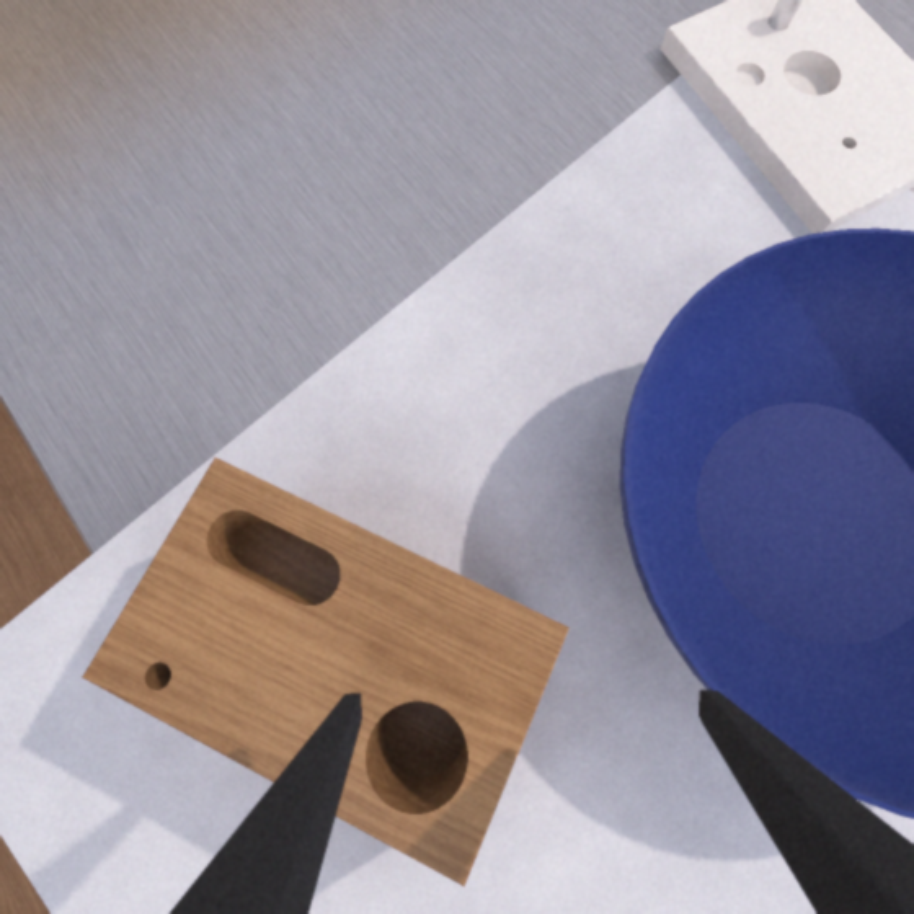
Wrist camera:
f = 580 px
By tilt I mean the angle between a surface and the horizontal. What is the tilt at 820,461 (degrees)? 0
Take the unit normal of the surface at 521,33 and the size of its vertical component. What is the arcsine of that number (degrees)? 90
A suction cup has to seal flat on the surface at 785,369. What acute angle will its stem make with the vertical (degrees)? 37
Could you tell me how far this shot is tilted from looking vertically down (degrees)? 15
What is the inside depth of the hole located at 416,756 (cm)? 3.2
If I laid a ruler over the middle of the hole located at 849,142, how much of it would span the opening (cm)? 0.6
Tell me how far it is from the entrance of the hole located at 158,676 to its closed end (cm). 1.1
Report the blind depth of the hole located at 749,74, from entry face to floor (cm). 0.4
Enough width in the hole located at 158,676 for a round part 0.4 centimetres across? yep
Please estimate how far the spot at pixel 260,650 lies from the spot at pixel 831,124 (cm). 30.8
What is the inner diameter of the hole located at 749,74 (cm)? 1.4
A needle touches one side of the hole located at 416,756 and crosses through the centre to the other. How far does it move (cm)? 2.5
